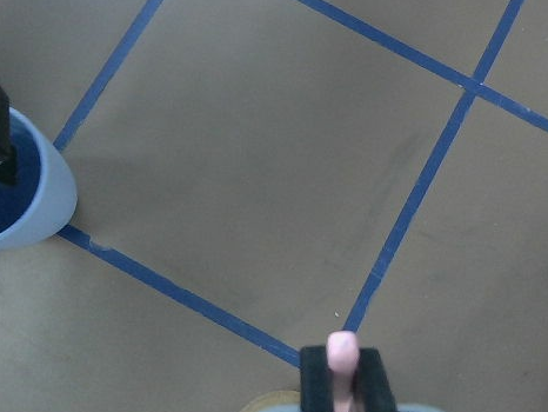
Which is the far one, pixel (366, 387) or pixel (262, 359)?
Pixel (262, 359).
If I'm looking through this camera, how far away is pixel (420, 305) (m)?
About 0.384 m.
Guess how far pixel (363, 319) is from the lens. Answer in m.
About 0.383 m.
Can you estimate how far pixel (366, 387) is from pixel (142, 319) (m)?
About 0.274 m.
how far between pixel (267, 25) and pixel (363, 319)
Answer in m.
About 0.228 m.
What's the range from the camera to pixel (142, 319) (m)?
About 0.383 m.
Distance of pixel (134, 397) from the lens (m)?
About 0.377 m.
